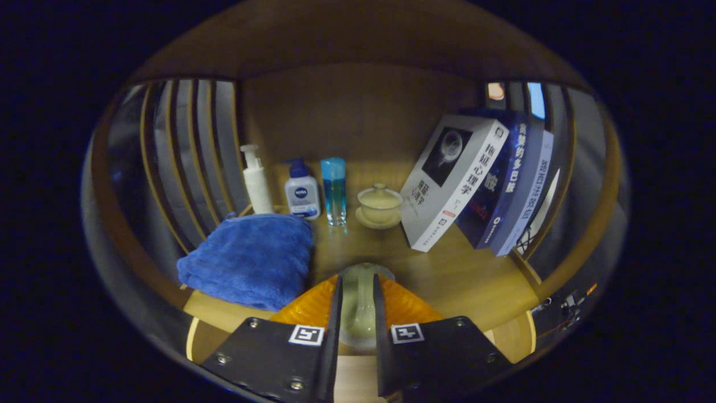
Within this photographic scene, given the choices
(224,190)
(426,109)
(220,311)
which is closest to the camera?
(220,311)

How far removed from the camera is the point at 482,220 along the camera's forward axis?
0.258m

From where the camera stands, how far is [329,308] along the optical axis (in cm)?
9.3

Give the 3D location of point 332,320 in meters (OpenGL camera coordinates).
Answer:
(-0.013, -0.070, -0.077)

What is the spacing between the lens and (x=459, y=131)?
9.62 inches

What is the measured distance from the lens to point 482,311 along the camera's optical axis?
0.158m

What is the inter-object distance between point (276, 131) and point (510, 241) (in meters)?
0.494

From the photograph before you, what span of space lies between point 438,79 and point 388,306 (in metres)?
0.426

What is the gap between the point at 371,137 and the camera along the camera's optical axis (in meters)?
0.349

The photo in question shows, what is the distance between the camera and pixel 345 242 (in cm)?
30.7

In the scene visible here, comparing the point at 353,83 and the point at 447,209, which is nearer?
the point at 447,209

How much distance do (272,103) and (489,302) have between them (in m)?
0.535

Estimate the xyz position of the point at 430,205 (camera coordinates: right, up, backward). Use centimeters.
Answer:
(10.8, -0.7, -26.5)

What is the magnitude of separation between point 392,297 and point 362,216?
247 mm

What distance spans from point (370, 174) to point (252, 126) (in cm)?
28.5

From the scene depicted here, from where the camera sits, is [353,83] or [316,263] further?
[353,83]

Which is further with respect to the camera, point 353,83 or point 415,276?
point 353,83

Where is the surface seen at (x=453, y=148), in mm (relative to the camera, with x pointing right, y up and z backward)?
(146, 95, -252)

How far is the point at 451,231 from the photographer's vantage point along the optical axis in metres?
0.324

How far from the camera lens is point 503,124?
0.577 feet

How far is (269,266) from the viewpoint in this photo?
182mm

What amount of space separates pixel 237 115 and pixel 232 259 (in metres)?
0.325

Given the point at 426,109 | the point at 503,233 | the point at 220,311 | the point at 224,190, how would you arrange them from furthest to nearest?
1. the point at 426,109
2. the point at 224,190
3. the point at 503,233
4. the point at 220,311
